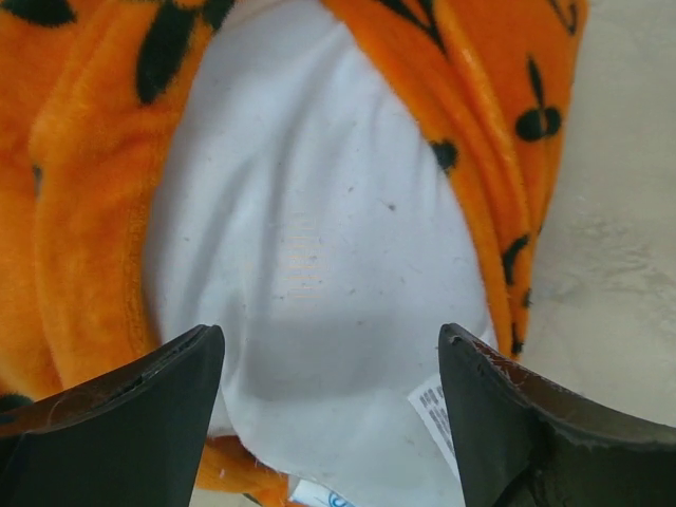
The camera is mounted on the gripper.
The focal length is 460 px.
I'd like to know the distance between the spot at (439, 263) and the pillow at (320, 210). around 5cm
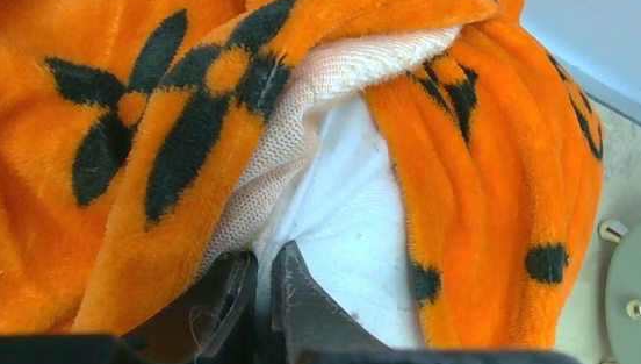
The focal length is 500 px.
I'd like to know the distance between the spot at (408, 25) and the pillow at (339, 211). around 6cm
